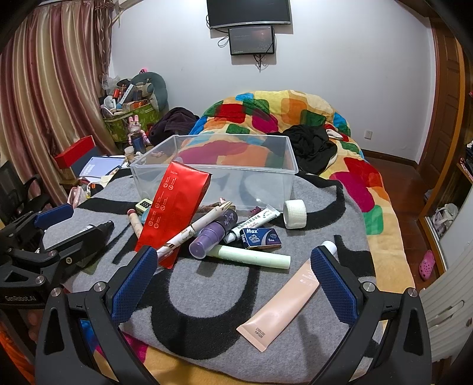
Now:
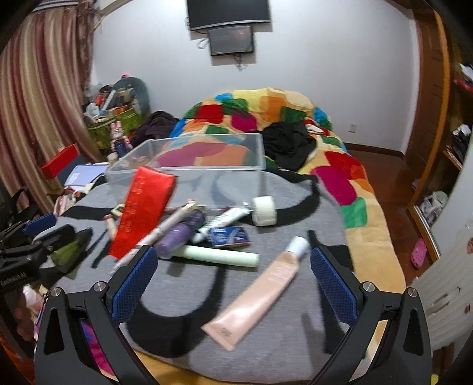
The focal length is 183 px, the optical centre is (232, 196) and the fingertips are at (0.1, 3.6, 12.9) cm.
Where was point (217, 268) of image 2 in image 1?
[248, 269]
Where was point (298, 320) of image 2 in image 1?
[326, 321]
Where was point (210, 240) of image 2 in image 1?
[244, 240]
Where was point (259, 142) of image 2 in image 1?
[287, 145]
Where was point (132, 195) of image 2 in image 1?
[163, 190]
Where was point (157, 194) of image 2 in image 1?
[190, 191]
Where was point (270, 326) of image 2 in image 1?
[301, 327]
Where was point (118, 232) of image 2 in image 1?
[145, 228]
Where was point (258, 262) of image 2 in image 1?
[289, 264]
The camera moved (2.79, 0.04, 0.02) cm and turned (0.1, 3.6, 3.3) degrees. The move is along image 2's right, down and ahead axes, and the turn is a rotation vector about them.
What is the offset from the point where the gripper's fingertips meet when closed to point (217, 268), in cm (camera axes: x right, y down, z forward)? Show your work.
Same point in image 1: (248, 269)
Lens distortion: too large to triangulate
Depth by eye ≈ 19.3 cm
Right of the camera ≈ -1.7 cm
Down from the camera ≈ 8.0 cm
Offset = (right, down, depth) - fingertips = (-1.7, 8.0, 19.3) - (0.1, 3.6, 12.9) = (-1.8, 4.4, 6.4) cm
If I closed now, would that point be between the fingertips? no
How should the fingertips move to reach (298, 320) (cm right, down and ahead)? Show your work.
Same point in image 1: (326, 321)
Lens distortion: too large to triangulate
Depth by eye ≈ 13.6 cm
Right of the camera ≈ 6.2 cm
Down from the camera ≈ 11.7 cm
Offset = (right, down, depth) - fingertips = (6.2, 11.7, 13.6) - (0.1, 3.6, 12.9) = (6.1, 8.1, 0.7) cm
If I closed now, would that point be between the fingertips? no
